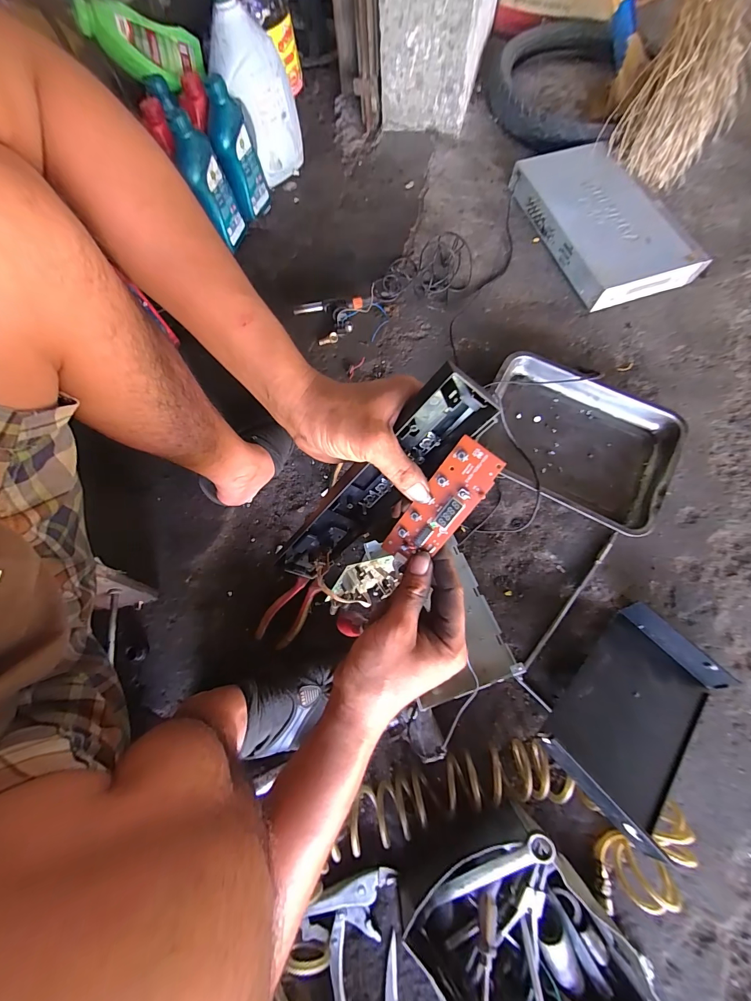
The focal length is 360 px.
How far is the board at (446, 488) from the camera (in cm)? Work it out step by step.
Opposite edges: (488, 450), (403, 558)
Actual size ≈ 11.3 cm
Apparent size = √((488 - 403)² + (558 - 450)²) = 137 px
Depth = focal length × actual size / apparent size = 360 × 11.3 / 137 = 29.7 cm
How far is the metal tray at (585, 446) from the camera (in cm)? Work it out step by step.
Opposite edges: (491, 386), (677, 463)
Actual size ≈ 38.6 cm
Apparent size = √((677 - 491)² + (463 - 386)²) = 201 px
Depth = focal length × actual size / apparent size = 360 × 38.6 / 201 = 69.1 cm
